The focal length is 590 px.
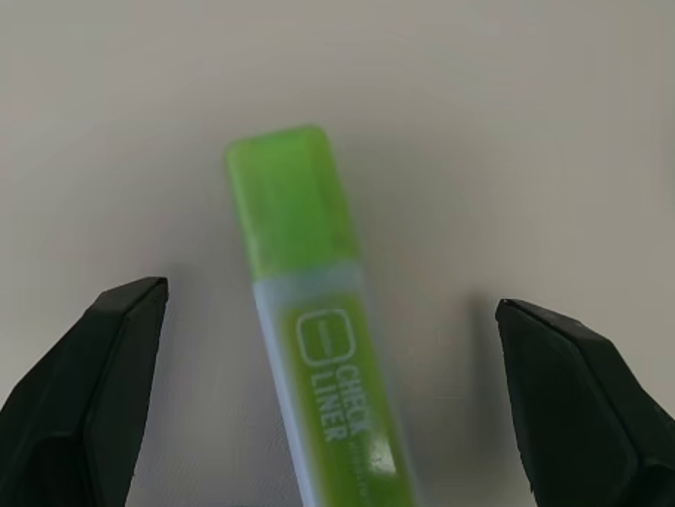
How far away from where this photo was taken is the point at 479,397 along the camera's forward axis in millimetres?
132

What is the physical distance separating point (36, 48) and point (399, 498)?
139mm

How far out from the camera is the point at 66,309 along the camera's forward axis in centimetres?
13.2

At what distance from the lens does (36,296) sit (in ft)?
0.43

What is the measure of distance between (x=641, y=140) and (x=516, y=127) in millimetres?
30

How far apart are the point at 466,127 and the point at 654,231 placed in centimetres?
5.0

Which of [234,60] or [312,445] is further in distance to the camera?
[234,60]

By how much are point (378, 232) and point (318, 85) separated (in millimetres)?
40

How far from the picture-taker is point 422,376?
132mm

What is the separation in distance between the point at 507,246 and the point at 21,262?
0.375 feet

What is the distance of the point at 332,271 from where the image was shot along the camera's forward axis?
12.4 cm

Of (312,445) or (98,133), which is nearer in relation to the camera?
(312,445)

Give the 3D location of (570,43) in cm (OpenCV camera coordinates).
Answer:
(5.7, -5.1, 15.1)

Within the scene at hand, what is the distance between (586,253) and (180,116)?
10.2cm

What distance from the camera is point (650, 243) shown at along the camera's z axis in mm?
140

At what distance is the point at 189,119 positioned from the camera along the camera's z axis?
144mm

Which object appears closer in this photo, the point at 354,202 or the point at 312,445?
the point at 312,445

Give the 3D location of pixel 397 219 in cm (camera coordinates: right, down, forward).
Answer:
(1.4, -0.8, 14.0)

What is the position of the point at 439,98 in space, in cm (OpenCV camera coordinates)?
(2.4, -3.7, 14.6)

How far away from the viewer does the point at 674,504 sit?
76 mm

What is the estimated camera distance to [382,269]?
137 millimetres
